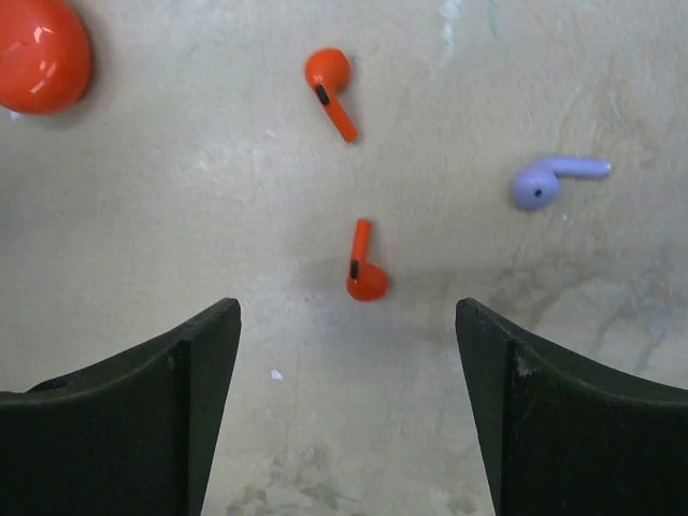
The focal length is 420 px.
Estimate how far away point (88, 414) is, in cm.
6.4
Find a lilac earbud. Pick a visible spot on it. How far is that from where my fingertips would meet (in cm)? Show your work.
Where the fingertips would meet: at (347, 308), depth ≈ 15.0 cm
Lilac earbud: at (548, 181), depth ≈ 14.5 cm
Forward = object depth - fingertip depth = 14.5 - 15.0 = -0.5 cm
Right of the fingertips ≈ 7.0 cm
Down from the fingertips ≈ -4.4 cm
Straight-line distance = √(forward² + right² + down²) = √((-0.5)² + 7.0² + (-4.4)²) = 8.3 cm
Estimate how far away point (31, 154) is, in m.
0.19
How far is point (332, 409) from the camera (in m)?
0.20
